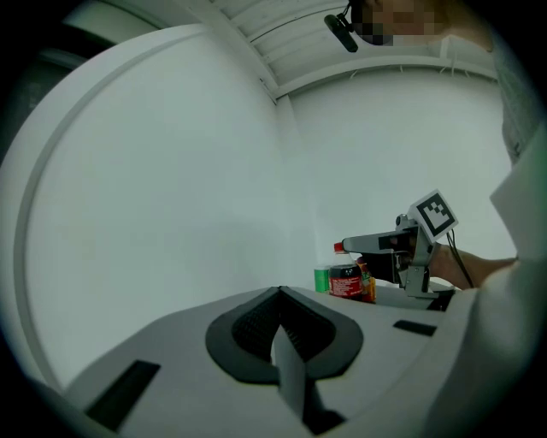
Query: Could you work out the distance between the surface at (211, 161) and the green can @ (321, 280)?
Result: About 17.5 inches.
Query: How far off is the surface at (367, 187) from whoever took this picture?
Result: About 24.9 inches.
Query: What's the camera's distance to the green can @ (321, 280)?
Result: About 10.2 inches.
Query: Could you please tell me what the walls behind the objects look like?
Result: The walls are plain and white.
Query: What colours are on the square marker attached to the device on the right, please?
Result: The square marker is black and white.
Query: Of the two, the surface at (211, 161) and the surface at (267, 258), which is closest to the camera?
Result: The surface at (211, 161).
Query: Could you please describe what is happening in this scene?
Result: A wide-angle view looks past a dark gripper towards a small group of colourful containers in front of plain walls. On the right, a person's arm is next to a gripper device with a black-and-white square marker, which is close to the containers. Part of a person is also visible at the top right.
